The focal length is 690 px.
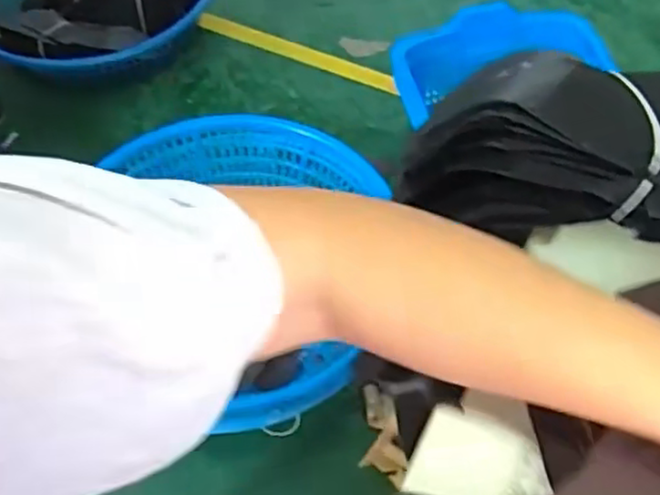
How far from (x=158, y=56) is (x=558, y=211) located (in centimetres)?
143.1

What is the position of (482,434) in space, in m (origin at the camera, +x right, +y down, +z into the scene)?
(0.081, 0.099, 0.360)

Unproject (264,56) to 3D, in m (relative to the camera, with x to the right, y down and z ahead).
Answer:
(-0.144, -0.442, 1.627)

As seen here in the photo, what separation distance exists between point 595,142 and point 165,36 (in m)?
1.316

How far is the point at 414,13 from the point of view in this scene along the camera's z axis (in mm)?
1714

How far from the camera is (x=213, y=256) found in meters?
0.264

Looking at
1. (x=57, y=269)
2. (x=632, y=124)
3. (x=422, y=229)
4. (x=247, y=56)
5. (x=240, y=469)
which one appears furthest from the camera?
(x=247, y=56)

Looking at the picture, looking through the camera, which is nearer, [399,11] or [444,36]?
[444,36]

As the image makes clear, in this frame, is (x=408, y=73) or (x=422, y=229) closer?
(x=422, y=229)

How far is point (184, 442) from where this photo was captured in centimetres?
28.0

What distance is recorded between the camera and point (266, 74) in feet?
5.222

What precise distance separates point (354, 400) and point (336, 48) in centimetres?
94.9

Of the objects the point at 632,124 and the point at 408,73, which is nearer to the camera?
the point at 632,124

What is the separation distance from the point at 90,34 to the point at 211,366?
1435mm

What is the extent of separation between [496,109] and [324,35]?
1445 mm

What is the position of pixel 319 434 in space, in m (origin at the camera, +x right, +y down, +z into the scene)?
(-0.013, 0.297, 1.117)

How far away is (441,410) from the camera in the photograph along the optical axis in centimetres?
36.6

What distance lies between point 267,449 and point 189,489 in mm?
136

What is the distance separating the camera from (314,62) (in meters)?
1.633

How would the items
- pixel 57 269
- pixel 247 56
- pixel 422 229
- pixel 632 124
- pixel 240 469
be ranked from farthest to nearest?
pixel 247 56
pixel 240 469
pixel 632 124
pixel 422 229
pixel 57 269

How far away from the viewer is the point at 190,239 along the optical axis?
264 mm

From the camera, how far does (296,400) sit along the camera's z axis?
0.992 metres

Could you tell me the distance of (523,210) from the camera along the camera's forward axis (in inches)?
15.69
